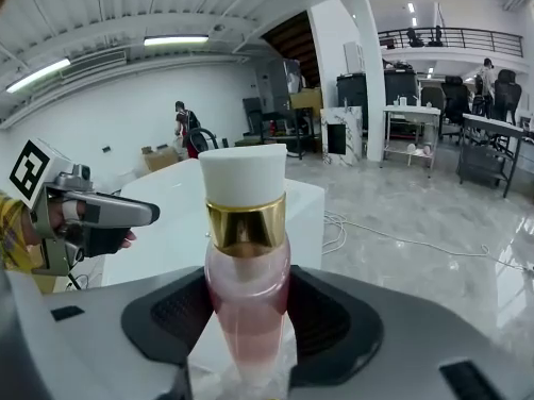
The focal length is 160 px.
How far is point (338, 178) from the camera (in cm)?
178.7
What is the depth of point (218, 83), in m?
3.80
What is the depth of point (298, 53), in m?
3.15
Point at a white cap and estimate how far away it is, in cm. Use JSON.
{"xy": [242, 175], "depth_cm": 5.8}
